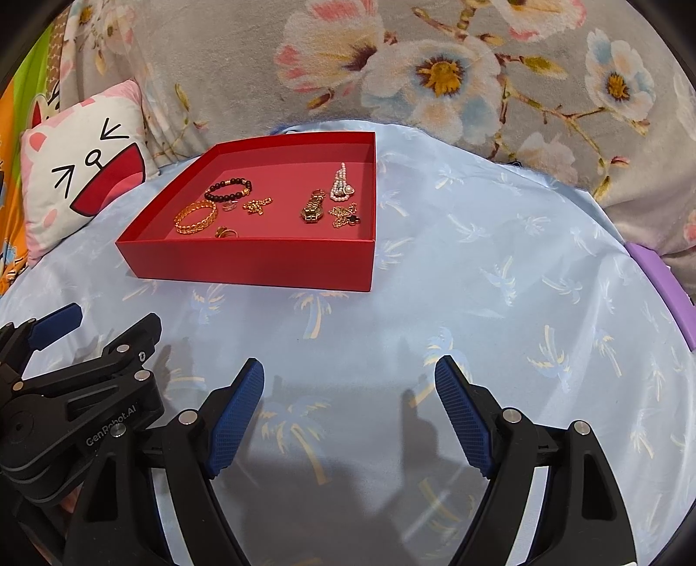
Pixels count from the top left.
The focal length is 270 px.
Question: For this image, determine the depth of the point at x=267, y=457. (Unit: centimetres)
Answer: The camera is 11.5cm from the point at x=267, y=457.

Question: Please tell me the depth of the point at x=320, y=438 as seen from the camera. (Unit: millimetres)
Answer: 125mm.

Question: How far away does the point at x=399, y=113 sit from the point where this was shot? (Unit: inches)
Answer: The point at x=399, y=113 sits about 13.9in away.

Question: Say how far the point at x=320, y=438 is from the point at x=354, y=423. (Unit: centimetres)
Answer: Close to 2.0cm.

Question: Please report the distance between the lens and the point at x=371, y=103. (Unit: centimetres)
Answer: 35.3cm or so.

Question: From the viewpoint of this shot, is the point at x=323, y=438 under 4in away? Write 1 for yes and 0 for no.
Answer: 0

